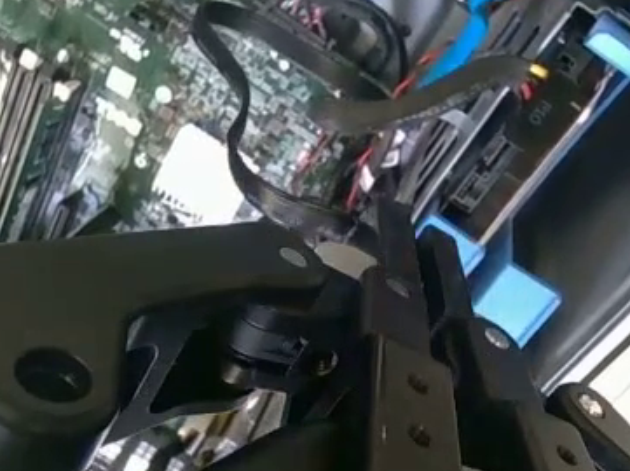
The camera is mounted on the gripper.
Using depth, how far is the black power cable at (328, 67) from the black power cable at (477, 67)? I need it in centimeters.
I get 17cm.
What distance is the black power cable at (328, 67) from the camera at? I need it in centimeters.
It's roughly 33cm from the lens.
